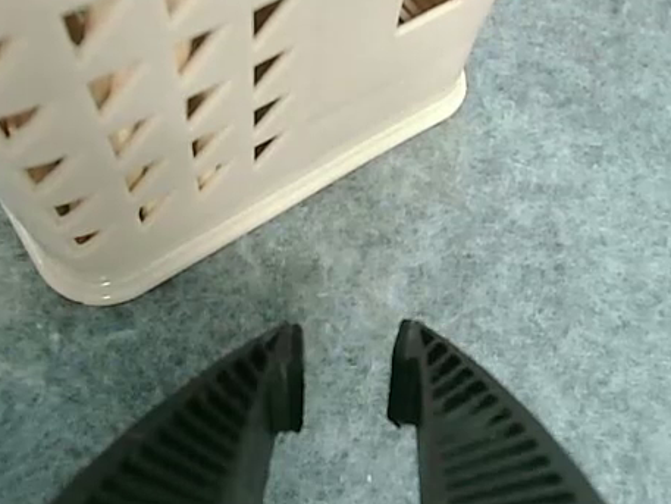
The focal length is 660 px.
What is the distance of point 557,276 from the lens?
7.45 inches

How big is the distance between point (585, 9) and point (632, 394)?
0.139 m

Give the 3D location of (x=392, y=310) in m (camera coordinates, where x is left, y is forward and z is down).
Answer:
(-0.016, 0.180, 0.016)

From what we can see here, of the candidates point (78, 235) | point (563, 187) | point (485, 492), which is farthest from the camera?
point (563, 187)

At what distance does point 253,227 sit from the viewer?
0.184m

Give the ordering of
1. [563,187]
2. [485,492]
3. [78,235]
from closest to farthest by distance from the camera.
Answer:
[485,492] < [78,235] < [563,187]

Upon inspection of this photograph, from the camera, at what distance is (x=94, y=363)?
16.7 centimetres

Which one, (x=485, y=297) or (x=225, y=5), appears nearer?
(x=225, y=5)

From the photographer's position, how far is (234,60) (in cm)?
12.2

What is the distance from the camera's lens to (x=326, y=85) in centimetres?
15.2

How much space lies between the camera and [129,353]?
169mm

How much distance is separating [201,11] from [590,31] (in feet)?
0.572

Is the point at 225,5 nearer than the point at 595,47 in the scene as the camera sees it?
Yes

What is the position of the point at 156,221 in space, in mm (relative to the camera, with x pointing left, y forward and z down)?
(42, 156, -7)

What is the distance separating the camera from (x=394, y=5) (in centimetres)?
14.1

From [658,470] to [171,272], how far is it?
0.443 ft

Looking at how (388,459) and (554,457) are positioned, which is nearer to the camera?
(554,457)

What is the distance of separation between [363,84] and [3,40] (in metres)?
0.093

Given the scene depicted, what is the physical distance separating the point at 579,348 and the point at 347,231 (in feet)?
0.234

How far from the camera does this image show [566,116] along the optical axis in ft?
0.703

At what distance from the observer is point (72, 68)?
9.8 centimetres

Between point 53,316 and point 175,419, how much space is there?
0.285 ft

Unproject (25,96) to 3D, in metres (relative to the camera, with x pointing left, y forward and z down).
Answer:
(0.045, 0.097, -0.023)
